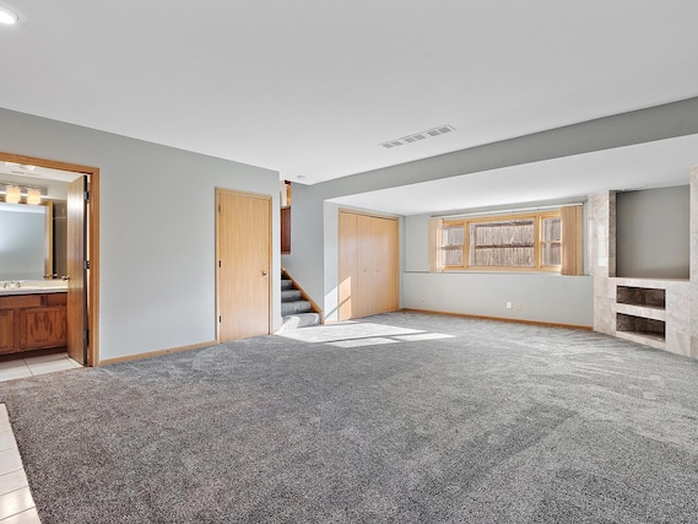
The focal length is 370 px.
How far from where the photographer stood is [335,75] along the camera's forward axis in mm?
2755

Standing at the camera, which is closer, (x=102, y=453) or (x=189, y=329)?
(x=102, y=453)

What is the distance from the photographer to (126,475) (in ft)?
6.29

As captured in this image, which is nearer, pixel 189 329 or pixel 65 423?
pixel 65 423

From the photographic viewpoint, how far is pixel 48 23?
2.21m

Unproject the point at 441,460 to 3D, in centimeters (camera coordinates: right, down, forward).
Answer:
(50, 107, 198)

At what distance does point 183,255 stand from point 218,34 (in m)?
2.94

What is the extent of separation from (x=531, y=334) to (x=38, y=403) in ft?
18.8

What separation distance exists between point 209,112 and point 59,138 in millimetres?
1595

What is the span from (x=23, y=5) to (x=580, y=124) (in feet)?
14.1

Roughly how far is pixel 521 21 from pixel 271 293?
453 centimetres

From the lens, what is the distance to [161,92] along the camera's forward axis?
3.07 metres

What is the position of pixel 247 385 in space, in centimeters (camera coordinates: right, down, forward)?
(-88, 108, 327)

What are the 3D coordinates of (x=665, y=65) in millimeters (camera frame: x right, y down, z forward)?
(2209, -1369, 2520)

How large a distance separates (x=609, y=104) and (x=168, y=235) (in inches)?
186

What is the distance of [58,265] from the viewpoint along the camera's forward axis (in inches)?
203

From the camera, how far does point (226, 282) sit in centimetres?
507

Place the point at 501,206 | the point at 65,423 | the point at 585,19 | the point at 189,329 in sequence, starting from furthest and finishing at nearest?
the point at 501,206 > the point at 189,329 > the point at 65,423 > the point at 585,19

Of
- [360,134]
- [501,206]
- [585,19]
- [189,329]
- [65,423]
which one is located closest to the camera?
[585,19]

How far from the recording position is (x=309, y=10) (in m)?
2.05

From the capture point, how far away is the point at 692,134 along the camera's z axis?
300 centimetres

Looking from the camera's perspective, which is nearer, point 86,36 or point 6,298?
point 86,36

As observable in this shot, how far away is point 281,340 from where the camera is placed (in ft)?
16.9
